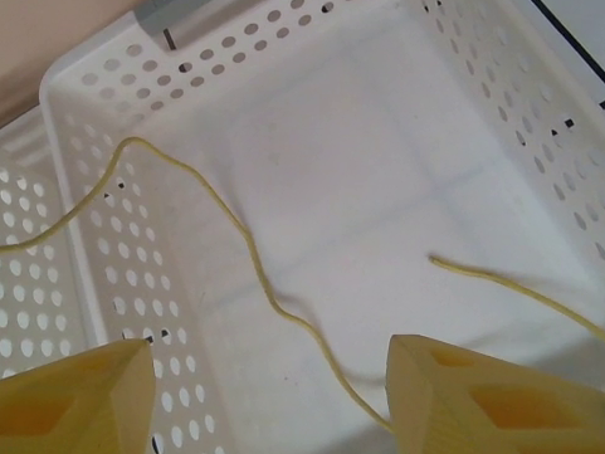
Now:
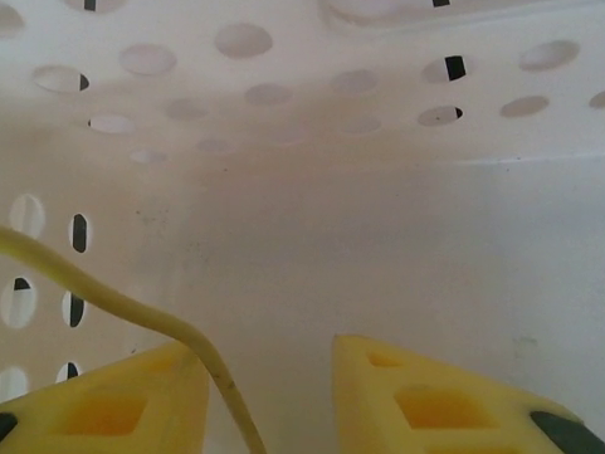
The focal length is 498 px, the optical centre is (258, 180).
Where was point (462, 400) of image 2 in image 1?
on the gripper
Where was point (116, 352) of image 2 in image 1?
[106, 230]
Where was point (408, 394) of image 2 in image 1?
on the gripper
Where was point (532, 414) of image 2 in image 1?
on the gripper
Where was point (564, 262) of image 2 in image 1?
[226, 133]
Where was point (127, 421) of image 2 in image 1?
on the gripper
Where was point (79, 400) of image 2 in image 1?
on the gripper
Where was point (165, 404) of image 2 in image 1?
on the gripper
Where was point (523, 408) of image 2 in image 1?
on the gripper
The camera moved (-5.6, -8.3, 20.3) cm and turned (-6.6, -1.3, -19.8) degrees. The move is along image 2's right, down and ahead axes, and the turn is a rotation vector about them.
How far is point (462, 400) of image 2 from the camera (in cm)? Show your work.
In image 1: it moves with the camera, so can't triangulate
Estimated depth ~ 6.9 cm
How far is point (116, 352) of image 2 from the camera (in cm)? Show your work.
In image 1: (106, 230)
Lens distortion: small
Corrected for the turn = (106, 230) rotated by (6.6, 1.3, 19.8) degrees = (120, 121)
Disparity in y = 121 - 352 = -231 px
Pixels from centre = 121 - 180 = -59 px
Depth = (focal length * move down - pixels from centre * move ahead) / disparity = (498 * (-8.3) - (-59) * 20.3) / (-231) = (-4133.4 - (-1197.7)) / (-231) = -2935.7 / (-231) = 12.7 cm
